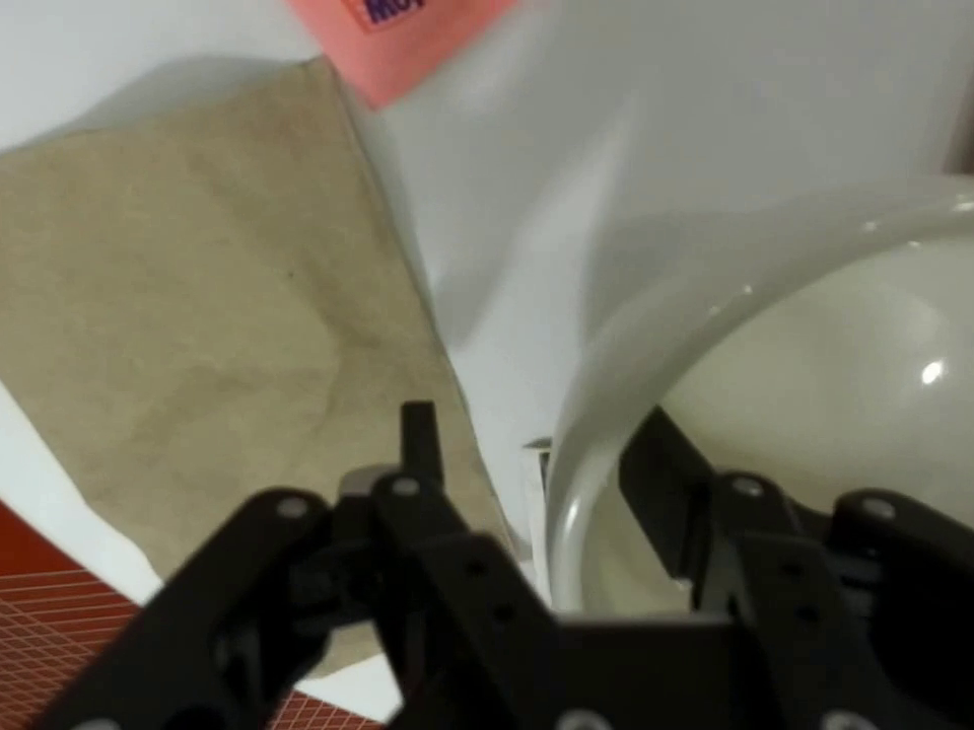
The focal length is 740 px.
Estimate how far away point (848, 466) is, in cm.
18.9
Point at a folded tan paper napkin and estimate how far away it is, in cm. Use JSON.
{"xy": [175, 303], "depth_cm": 17.4}
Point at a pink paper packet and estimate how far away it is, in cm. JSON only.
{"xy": [404, 41], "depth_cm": 14.6}
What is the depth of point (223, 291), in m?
0.173
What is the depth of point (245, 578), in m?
0.101
